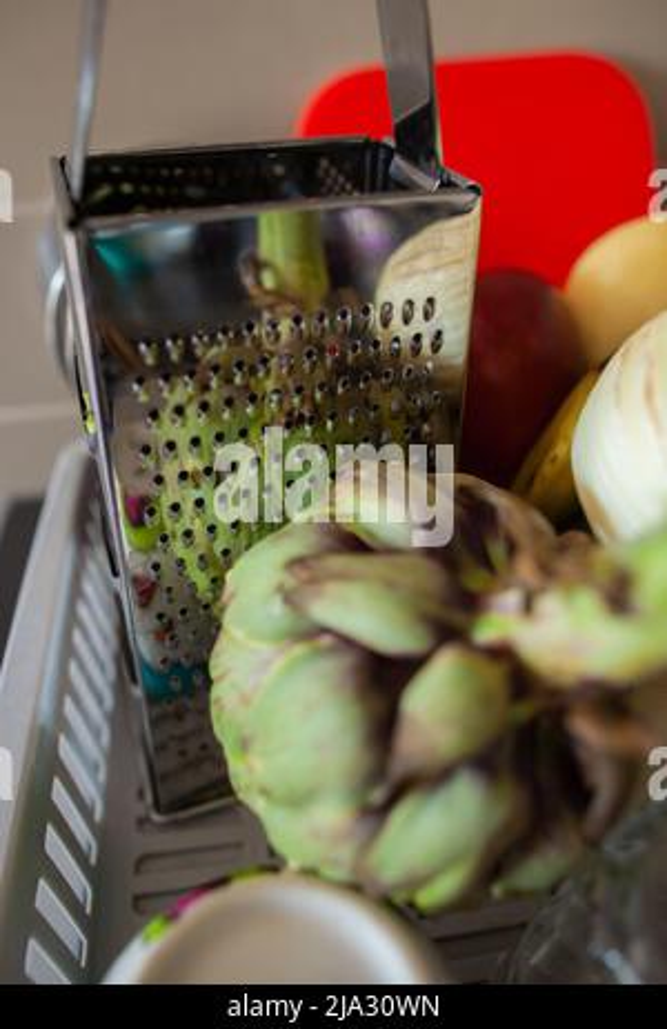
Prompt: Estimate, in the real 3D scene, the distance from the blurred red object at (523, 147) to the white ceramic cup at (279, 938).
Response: ~0.424 m

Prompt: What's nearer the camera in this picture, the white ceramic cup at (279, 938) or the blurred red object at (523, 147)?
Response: The white ceramic cup

